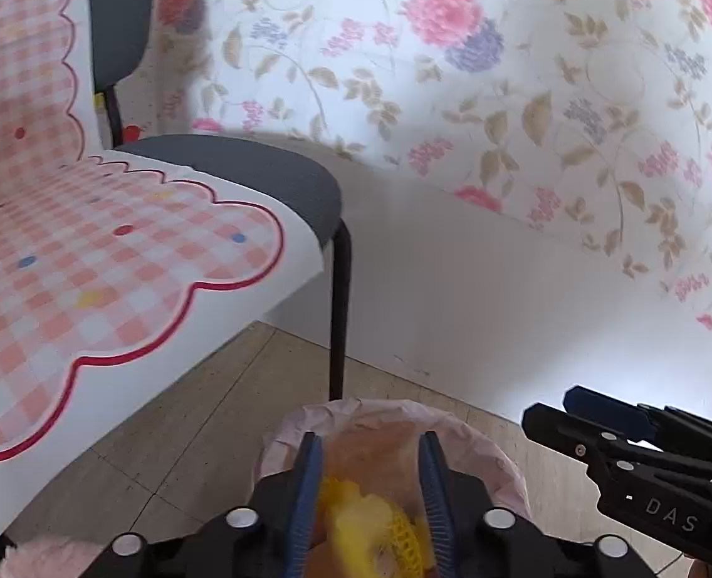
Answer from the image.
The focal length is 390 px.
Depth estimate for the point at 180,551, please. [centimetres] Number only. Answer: 6.1
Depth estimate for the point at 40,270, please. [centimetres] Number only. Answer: 17.7
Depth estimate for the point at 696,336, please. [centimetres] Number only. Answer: 50.4
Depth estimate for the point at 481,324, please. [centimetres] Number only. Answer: 66.7
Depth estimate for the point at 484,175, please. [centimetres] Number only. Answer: 53.7
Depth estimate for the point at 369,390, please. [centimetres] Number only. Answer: 75.8
